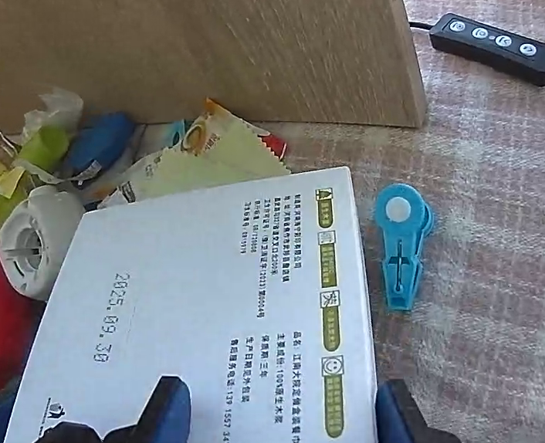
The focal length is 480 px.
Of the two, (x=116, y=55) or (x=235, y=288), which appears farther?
(x=116, y=55)

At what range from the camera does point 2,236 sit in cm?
24.8

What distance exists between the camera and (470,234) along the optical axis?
0.20 m

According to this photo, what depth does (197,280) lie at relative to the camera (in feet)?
0.51

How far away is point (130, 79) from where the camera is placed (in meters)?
0.28

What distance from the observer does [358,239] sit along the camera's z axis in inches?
5.99

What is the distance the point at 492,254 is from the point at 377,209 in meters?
0.05

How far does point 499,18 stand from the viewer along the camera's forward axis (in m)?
0.23

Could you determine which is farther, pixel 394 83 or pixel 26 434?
pixel 394 83

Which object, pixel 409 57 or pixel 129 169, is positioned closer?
pixel 409 57

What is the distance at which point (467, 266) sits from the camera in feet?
0.62

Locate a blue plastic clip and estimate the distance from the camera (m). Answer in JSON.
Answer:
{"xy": [401, 245], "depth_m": 0.186}

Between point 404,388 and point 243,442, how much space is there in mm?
44

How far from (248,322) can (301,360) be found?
2.1cm

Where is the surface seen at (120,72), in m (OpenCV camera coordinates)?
(-0.094, -0.093, 0.274)

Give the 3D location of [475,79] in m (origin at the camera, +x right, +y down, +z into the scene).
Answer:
(0.103, -0.075, 0.221)

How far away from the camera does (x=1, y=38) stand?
11.05 inches

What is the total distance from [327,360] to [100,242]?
106 mm

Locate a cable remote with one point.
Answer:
[496, 49]
